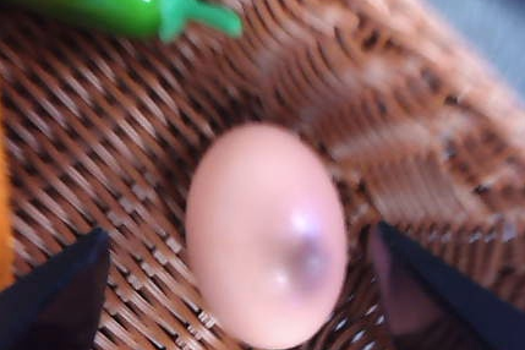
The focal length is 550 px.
Prompt: How wide does the egg near 264,223 measure in cm? Tell me briefly.
Response: It's about 4.4 centimetres across.

Prompt: Looking at this photo, what's the depth of the egg near 264,223 in cm? Tell me briefly.
Response: Its depth is about 14.4 centimetres.

